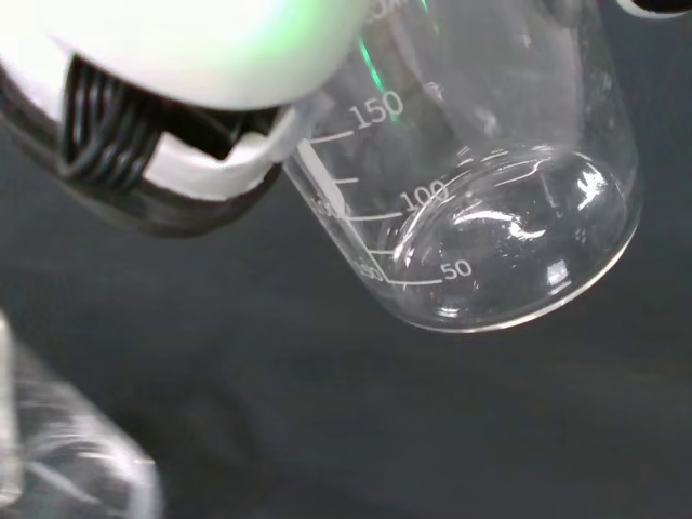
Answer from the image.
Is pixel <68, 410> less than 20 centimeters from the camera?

no

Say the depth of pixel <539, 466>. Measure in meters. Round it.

0.22 meters

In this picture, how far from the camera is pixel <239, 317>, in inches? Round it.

11 inches

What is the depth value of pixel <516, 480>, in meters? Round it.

0.22 meters

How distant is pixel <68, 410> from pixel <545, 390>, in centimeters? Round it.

19 centimeters

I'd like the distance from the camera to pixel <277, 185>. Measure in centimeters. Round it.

33 centimeters

